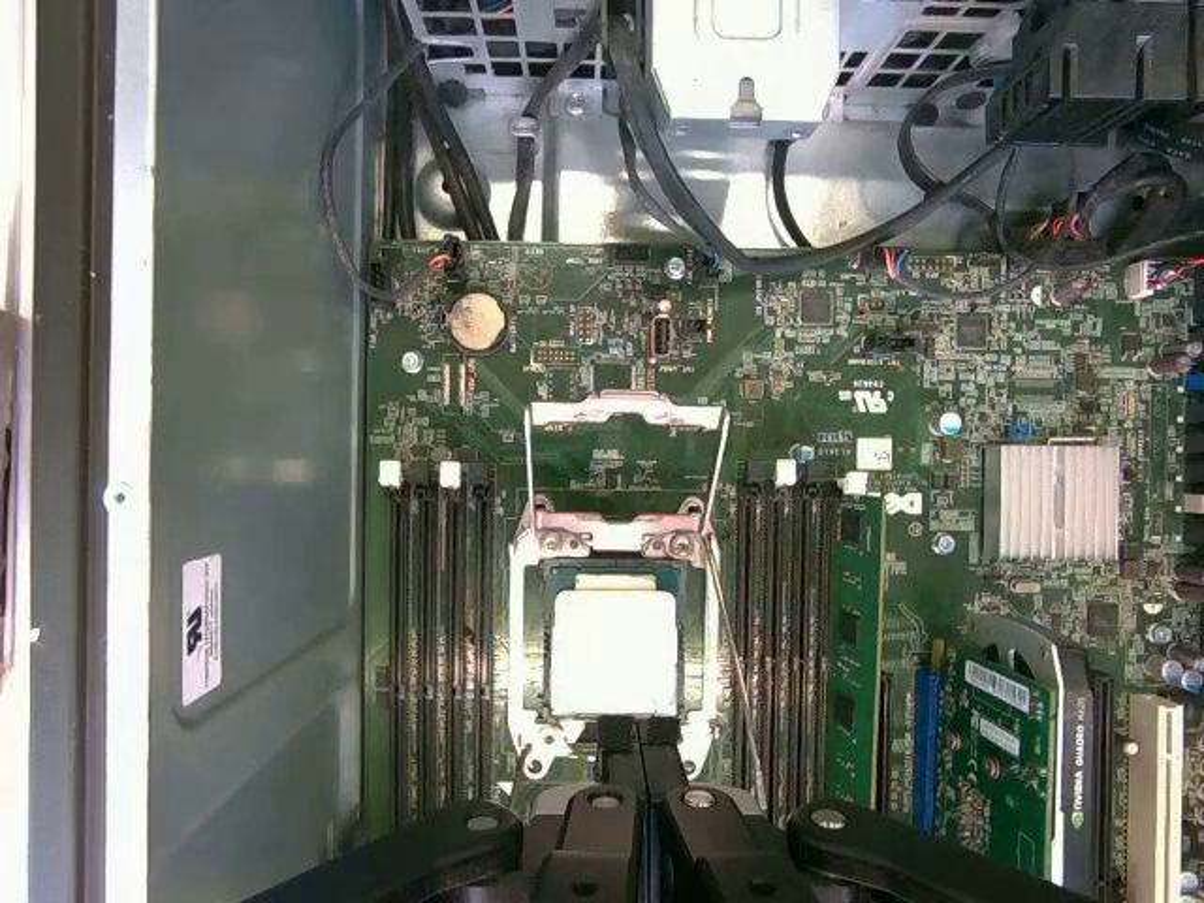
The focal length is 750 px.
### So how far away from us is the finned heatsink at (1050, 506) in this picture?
0.264 m

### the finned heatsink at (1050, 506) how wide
0.047 m

